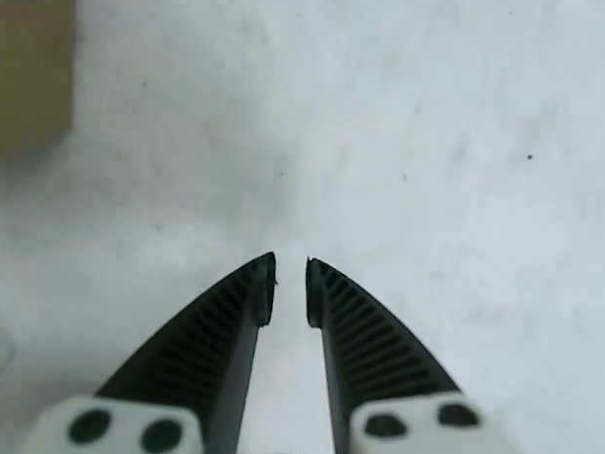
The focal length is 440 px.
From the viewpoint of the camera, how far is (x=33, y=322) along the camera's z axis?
15.8 centimetres

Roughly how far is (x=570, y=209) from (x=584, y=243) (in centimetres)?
1.3

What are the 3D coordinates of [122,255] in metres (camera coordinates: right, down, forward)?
(-0.058, 0.009, 0.146)

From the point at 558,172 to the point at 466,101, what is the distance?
36 mm

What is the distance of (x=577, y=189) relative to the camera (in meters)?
0.131

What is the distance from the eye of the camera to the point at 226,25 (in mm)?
118

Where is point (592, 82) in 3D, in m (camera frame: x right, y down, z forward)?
(0.079, -0.039, 0.118)

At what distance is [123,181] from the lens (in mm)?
136

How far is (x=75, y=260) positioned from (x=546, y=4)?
0.515 ft

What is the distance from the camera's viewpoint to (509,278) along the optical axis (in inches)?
5.64

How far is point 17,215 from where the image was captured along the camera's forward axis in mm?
142

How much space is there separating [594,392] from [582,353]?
0.020 meters

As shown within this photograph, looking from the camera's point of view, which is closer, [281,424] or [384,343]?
[384,343]

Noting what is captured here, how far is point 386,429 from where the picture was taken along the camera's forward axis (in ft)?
0.248

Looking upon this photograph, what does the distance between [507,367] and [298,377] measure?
0.245ft

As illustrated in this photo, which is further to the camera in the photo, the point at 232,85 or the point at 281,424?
the point at 281,424

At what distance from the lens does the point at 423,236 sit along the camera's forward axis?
0.139 metres

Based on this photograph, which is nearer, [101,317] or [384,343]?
[384,343]

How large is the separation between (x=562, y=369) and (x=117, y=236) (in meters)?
0.160

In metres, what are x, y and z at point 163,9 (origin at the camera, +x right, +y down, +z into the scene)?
(-0.036, -0.057, 0.117)

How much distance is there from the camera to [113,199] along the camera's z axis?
139 mm
